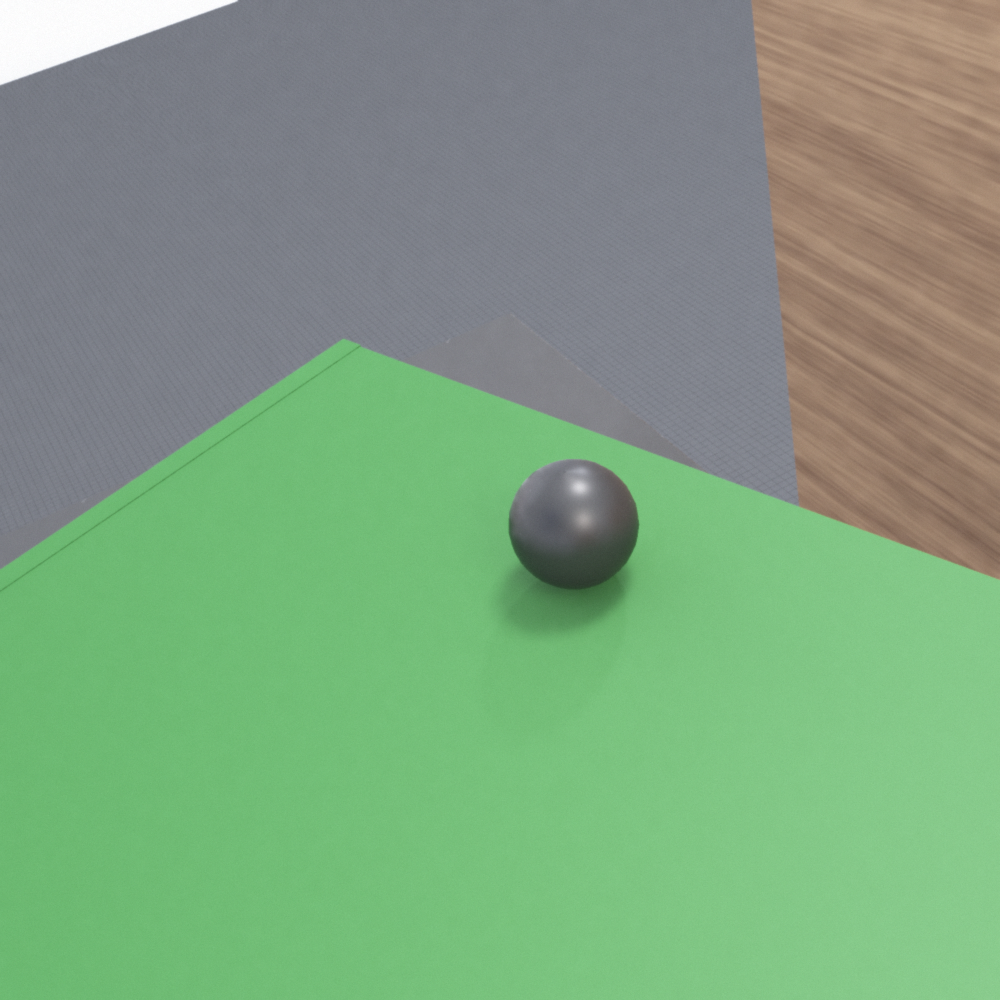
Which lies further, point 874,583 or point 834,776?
point 874,583

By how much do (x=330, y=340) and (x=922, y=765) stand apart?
2.500 metres

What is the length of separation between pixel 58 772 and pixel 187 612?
0.071 meters

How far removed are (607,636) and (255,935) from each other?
5.23 inches

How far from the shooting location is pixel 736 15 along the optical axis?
3721 mm

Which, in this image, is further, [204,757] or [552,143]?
[552,143]

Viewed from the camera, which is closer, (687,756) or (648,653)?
(687,756)

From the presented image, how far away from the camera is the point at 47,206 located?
3614 millimetres

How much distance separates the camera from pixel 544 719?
16.39 inches

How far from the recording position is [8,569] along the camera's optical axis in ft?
1.724

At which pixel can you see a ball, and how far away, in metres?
(573, 524), 0.431 metres

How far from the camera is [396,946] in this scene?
1.197 feet

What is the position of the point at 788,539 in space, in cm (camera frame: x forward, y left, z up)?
(45.7, -8.9, -1.2)

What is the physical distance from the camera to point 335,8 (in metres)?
4.392

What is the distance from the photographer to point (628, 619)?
0.442 m

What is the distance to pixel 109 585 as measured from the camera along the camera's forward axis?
19.96 inches

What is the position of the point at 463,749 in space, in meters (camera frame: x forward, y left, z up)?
(0.413, 0.010, -0.070)

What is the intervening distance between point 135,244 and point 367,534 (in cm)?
299.7
